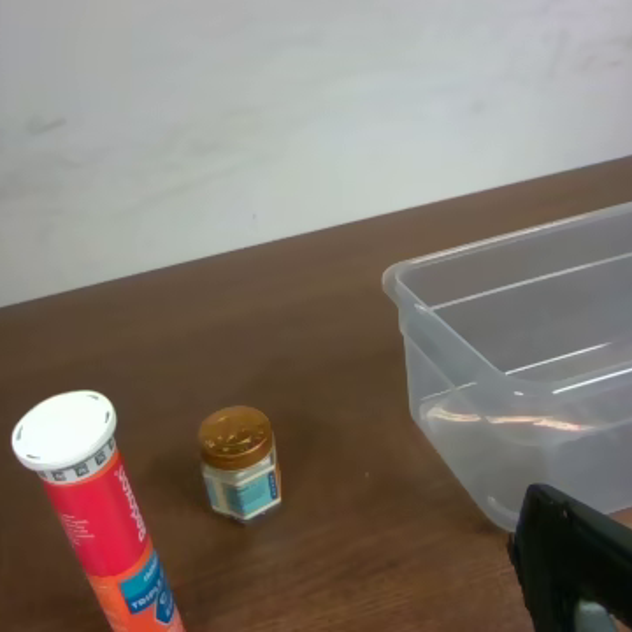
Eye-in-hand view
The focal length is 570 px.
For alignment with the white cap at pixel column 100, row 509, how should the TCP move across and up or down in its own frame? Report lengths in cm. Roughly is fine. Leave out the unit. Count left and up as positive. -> 5, -6
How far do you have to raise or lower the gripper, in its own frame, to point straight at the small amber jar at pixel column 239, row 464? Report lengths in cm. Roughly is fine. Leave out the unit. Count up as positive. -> -12
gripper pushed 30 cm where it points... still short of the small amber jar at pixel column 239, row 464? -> no
